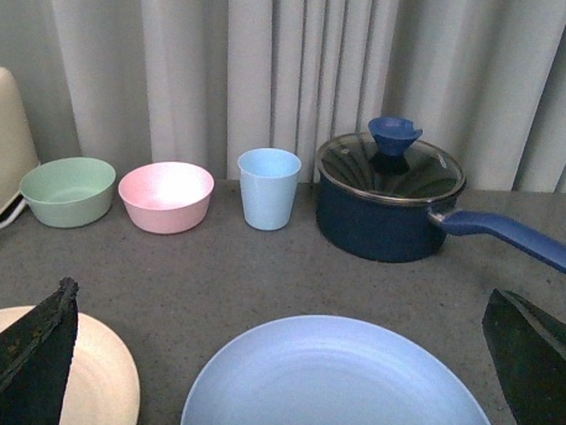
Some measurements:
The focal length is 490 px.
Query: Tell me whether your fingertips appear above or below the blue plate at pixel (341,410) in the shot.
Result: Above
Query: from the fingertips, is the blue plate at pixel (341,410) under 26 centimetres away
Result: No
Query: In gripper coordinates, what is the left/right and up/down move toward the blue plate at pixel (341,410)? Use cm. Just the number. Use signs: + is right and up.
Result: 7.5, -27.7
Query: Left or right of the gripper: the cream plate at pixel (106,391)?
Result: left
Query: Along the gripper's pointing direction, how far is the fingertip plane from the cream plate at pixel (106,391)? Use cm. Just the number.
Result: 18.2
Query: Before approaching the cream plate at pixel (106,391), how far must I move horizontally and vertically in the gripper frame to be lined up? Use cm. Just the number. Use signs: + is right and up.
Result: -11.2, -26.3
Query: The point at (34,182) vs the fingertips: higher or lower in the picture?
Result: Higher
